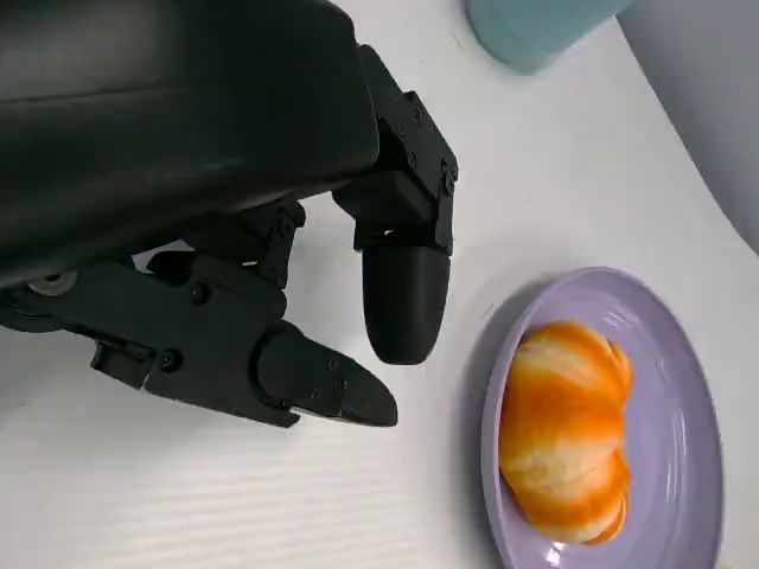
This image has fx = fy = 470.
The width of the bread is 5.5 centimetres.
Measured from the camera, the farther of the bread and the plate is the plate.
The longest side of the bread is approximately 9.9 centimetres.
